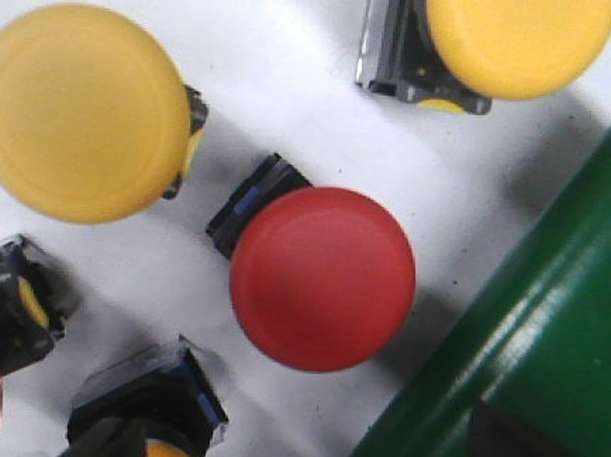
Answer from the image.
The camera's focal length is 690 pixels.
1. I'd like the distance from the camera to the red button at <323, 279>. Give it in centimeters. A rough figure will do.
14
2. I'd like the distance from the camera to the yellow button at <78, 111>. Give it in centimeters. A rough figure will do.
12
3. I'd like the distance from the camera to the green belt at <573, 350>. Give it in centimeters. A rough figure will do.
16
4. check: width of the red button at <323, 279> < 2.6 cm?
No.
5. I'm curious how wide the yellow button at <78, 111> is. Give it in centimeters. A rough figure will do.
4
